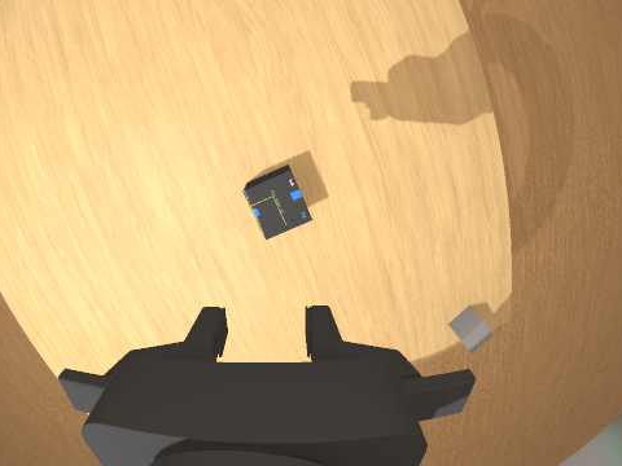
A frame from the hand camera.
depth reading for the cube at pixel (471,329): 46.3 cm
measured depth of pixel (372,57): 36.4 cm
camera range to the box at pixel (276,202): 34.8 cm
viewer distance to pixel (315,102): 37.5 cm
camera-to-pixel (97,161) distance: 36.0 cm
